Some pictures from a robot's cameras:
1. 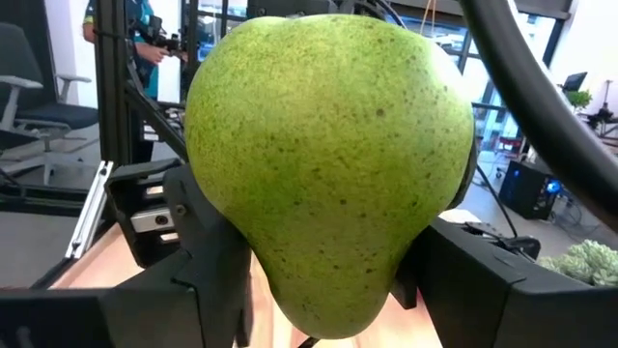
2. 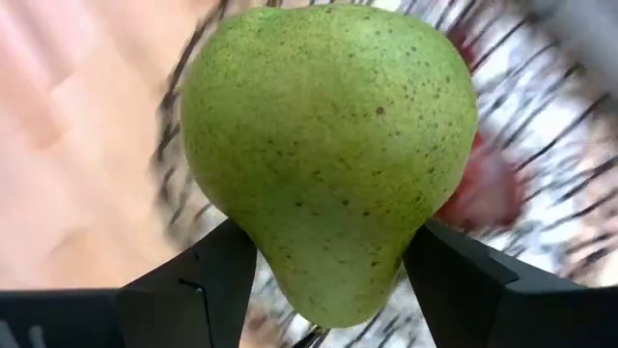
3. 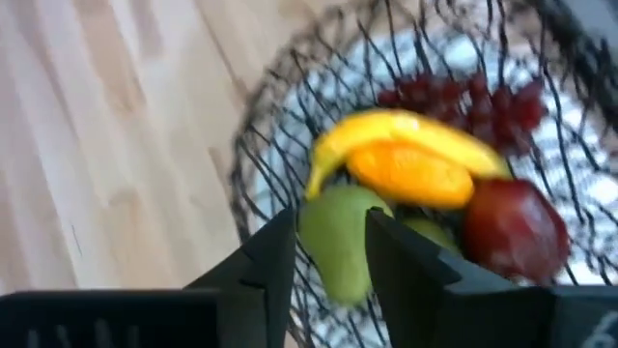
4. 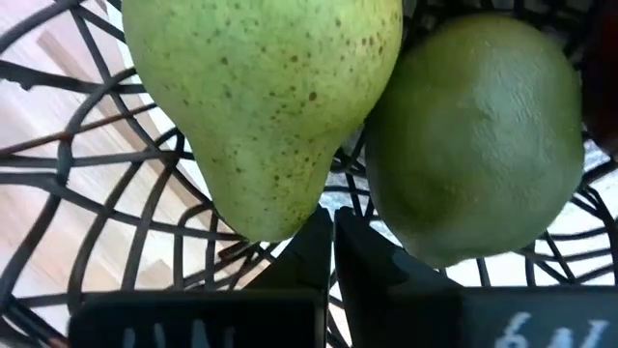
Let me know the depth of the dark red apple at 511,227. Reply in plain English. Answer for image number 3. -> Relative to the camera, the dark red apple at 511,227 sits at a depth of 246 millimetres.
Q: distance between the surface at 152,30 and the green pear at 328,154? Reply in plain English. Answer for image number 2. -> The Euclidean distance from the surface at 152,30 to the green pear at 328,154 measures 351 millimetres.
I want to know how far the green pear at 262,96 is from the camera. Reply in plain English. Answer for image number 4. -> The green pear at 262,96 appears at a camera distance of 72 millimetres.
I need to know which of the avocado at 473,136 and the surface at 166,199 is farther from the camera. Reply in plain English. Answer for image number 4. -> Of the pair the avocado at 473,136 and the surface at 166,199, the one farther out is the surface at 166,199.
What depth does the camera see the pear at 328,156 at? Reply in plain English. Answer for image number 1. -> Along the camera's viewing axis, the pear at 328,156 is 69 millimetres out.
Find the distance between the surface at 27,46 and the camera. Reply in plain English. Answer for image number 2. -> The surface at 27,46 lies at roughly 334 millimetres from the camera.
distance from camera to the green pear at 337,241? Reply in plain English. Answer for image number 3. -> The estimated depth of the green pear at 337,241 from the camera is 237 millimetres.
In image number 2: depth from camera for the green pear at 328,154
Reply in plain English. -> The depth of the green pear at 328,154 is 68 millimetres.
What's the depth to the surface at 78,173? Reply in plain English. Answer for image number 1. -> Seen from the camera, the surface at 78,173 lies at a depth of 2650 millimetres.
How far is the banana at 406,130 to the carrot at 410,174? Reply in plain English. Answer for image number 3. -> A string stretched from the banana at 406,130 to the carrot at 410,174 would measure 40 millimetres.
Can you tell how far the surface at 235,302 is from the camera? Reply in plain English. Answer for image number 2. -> In camera coordinates, the surface at 235,302 has a depth of 78 millimetres.
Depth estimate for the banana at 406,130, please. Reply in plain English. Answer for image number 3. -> The banana at 406,130 sits 278 millimetres from the camera.
